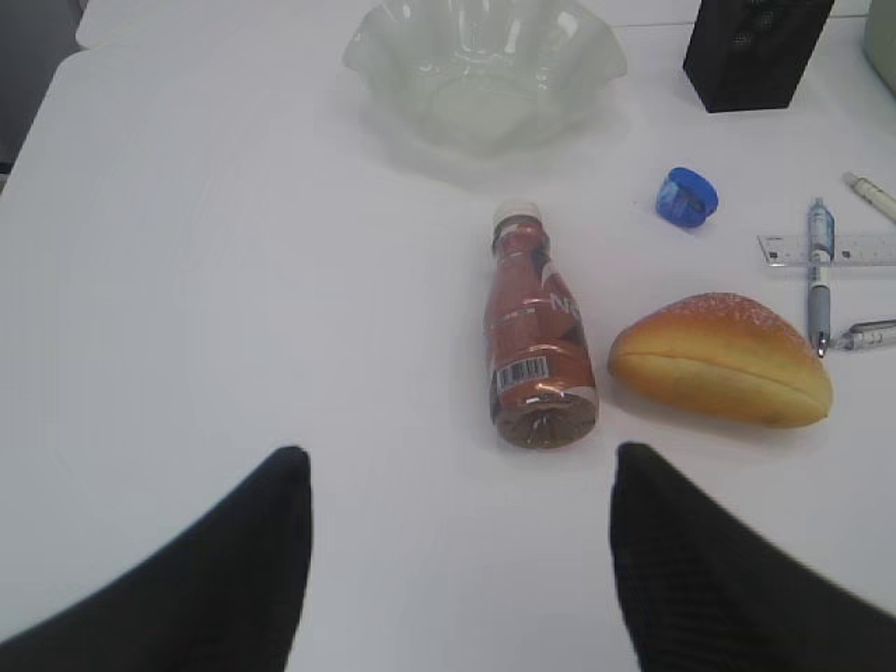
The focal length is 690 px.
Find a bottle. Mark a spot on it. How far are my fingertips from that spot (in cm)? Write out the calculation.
Where the fingertips would meet: at (461, 494), depth: about 12.0 cm
Bottle: at (536, 349), depth: about 35.8 cm
Forward = object depth - fingertip depth = 35.8 - 12.0 = 23.8 cm
Right of the fingertips: about 4.4 cm
Down from the fingertips: about -1.3 cm
Distance = sqrt(forward^2 + right^2 + down^2) = sqrt(23.8^2 + 4.4^2 + (-1.3)^2) = 24.2 cm
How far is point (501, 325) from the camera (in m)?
0.376
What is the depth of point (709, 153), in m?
0.542
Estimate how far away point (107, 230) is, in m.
0.486
